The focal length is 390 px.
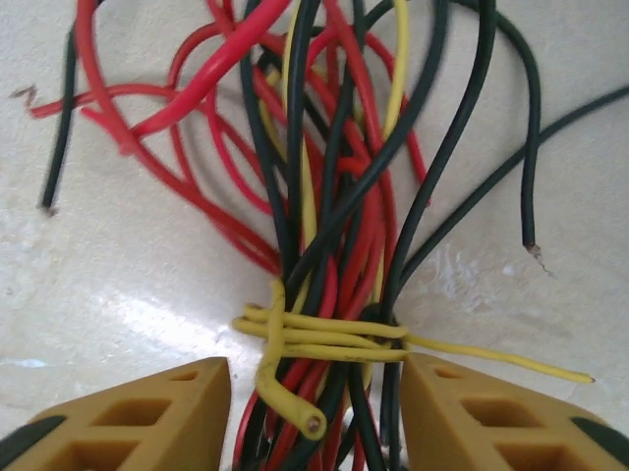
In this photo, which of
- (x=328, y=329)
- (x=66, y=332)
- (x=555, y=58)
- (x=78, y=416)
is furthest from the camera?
(x=66, y=332)

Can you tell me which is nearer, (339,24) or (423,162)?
(339,24)

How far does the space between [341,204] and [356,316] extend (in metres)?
0.030

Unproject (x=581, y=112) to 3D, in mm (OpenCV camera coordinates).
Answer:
(80, -36, 114)

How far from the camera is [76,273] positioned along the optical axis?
13.1cm

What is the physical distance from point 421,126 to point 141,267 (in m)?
0.102

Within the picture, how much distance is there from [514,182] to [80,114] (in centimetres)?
14.0

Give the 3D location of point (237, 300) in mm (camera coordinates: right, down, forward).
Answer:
(-25, 22, 129)

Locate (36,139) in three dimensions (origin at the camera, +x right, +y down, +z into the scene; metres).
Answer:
(-0.091, -0.031, 0.127)

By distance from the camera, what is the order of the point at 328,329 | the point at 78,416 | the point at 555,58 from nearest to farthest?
the point at 78,416
the point at 328,329
the point at 555,58

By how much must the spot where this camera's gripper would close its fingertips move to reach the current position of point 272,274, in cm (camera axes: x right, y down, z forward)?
(-1.4, -2.0, 3.3)

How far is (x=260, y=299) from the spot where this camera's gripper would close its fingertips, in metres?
0.040

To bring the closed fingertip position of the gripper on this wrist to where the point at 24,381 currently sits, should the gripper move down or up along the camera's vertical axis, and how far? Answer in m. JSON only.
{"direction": "down", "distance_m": 0.019}

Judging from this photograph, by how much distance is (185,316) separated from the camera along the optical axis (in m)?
0.130

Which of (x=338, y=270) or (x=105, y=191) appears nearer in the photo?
(x=338, y=270)

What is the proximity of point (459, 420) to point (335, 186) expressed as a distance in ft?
0.182

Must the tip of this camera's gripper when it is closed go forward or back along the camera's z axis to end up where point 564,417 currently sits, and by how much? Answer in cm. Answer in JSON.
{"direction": "back", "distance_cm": 3.0}

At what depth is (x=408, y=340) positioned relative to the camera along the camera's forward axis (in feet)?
0.398

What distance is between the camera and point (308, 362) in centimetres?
8.9

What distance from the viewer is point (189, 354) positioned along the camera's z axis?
5.19 inches

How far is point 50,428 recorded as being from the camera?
0.203 feet

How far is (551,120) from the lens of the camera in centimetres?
11.6

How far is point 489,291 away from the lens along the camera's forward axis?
4.83 inches

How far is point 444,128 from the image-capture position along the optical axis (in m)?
0.118

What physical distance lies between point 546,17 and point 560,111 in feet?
0.091

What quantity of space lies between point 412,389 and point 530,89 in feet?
0.304

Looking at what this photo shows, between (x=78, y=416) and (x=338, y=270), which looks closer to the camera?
(x=78, y=416)
